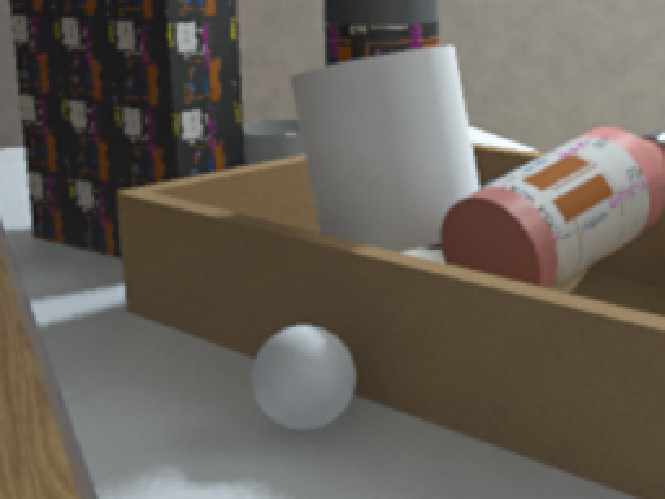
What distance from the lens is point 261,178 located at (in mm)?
776

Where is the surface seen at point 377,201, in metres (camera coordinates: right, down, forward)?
(0.024, -0.025, 0.612)

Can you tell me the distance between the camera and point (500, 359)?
0.520 metres

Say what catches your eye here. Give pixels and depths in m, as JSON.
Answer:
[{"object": "ball", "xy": [302, 378], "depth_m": 0.534}, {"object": "bottle", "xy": [564, 209], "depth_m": 0.577}, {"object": "box", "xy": [120, 89], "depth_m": 0.812}, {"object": "mug", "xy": [385, 146], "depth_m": 0.608}]

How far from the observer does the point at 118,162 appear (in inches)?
32.72

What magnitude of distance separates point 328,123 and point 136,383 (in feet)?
0.549

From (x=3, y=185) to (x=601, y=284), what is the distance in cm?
59.0

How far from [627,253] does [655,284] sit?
2.8 cm

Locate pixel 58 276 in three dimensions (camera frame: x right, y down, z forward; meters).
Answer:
(-0.183, 0.018, 0.816)

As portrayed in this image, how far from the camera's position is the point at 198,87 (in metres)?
0.795

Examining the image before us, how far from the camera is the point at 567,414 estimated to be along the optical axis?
49.8cm

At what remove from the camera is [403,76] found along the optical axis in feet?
1.988

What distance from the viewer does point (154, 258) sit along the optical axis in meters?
0.704

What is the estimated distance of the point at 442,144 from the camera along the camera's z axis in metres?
0.616
